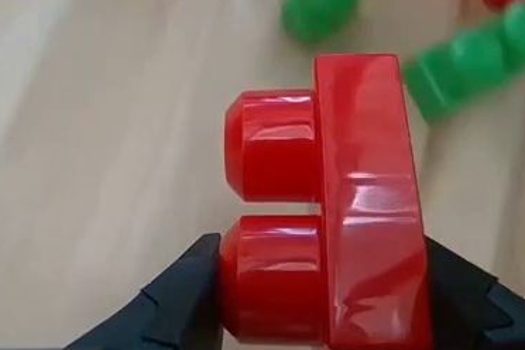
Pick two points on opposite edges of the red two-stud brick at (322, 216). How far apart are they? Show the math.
Physical size ≈ 5.6 cm
Endpoints: (317, 59), (327, 348)
Apparent size = √((327 − 317)² + (348 − 59)²) = 289 px
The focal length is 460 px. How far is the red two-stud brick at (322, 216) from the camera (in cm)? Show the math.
Distance from the camera = focal length × physical size ÷ apparent size = 460 × 5.6 ÷ 289 = 8.9 cm
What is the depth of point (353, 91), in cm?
9.1
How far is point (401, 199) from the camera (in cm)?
8.2
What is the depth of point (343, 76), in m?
0.09
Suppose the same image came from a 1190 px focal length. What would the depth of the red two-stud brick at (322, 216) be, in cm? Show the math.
Distance from the camera = focal length × physical size ÷ apparent size = 1190 × 5.6 ÷ 289 = 23.1 cm
